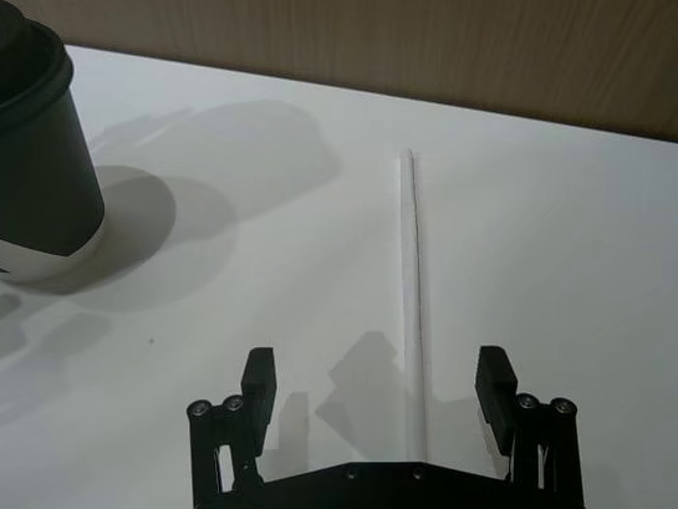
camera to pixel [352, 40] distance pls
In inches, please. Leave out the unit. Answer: 12.9
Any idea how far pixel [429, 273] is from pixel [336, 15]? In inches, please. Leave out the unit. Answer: 7.3
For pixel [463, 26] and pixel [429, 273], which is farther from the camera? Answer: pixel [463, 26]
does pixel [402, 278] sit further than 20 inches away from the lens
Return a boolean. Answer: False
